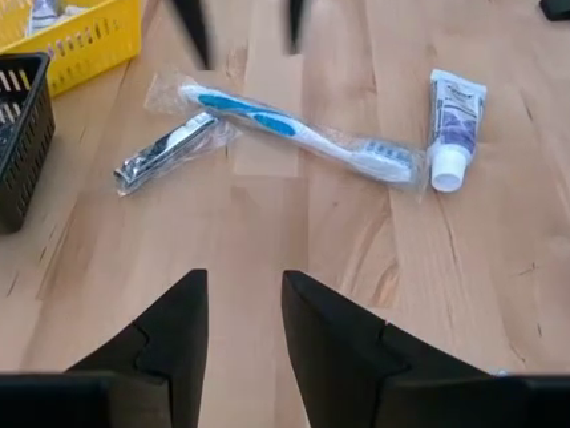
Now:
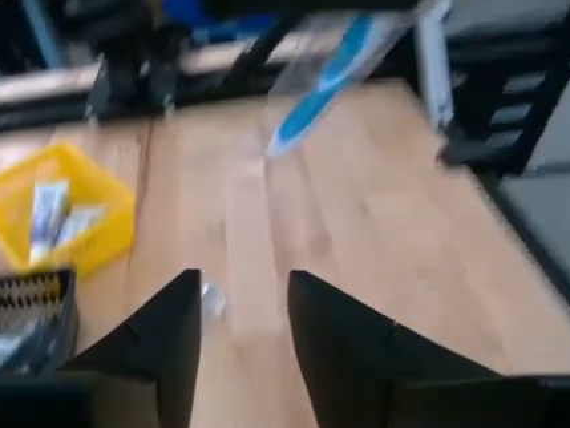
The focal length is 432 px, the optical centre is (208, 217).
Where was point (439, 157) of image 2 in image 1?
[540, 5]
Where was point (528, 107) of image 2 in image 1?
out of view
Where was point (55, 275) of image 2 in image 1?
[20, 66]
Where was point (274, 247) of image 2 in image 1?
[304, 83]
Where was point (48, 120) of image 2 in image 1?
out of view
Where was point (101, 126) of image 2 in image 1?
out of view
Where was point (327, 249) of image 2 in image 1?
[371, 93]
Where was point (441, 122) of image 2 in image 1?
out of view
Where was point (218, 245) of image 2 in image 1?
[235, 72]
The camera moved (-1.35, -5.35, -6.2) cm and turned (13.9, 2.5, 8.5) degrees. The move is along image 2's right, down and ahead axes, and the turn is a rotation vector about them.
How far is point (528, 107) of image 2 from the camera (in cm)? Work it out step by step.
In image 1: out of view, so can't triangulate
Estimated depth ≈ 57.4 cm
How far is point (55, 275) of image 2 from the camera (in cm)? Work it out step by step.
In image 1: (20, 66)
Lens distortion: small
Without the rotation = (20, 66) rotated by (-13.9, -2.5, -8.5) degrees = (-6, 204)
Shift in y = 204 − 275 = -71 px
Pixels from centre = 204 − 217 = -13 px
Depth = (focal length × move down − pixels from centre × move ahead) / shift = (432 × (-5.35) − (-13) × (-6.2)) / (-71) = (-2311.2 − 80.6) / (-71) = -2391.8 / (-71) = 33.7 cm
